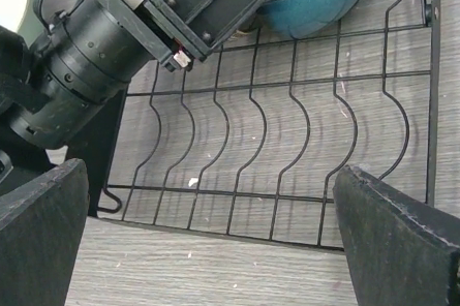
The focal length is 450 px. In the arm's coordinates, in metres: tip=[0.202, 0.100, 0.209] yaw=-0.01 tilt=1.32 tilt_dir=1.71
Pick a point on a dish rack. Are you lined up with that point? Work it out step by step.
Dish rack: pixel (244, 129)
Spot straight below the gripper: (361, 243)
Error right in the image ≈ -0.086 m
Error up in the image ≈ 0.102 m
Image right, in the arm's axes = (cos(yaw), sin(yaw)) = (cos(-0.01), sin(-0.01)) = (1.000, -0.010)
Image up, in the arm's axes = (-sin(yaw), cos(yaw)) = (0.010, 1.000)
Move = error right × image right + error up × image up = -0.086 × (1.000, -0.010) + 0.102 × (0.010, 1.000) = (-0.085, 0.103) m
Target = tip + move = (0.202, 0.100) + (-0.085, 0.103) = (0.117, 0.203) m
Distance to move = √((-0.085)² + 0.103²) = 0.134 m
Lined up (within 0.02 m)? 0.134 ≥ 0.02, so no
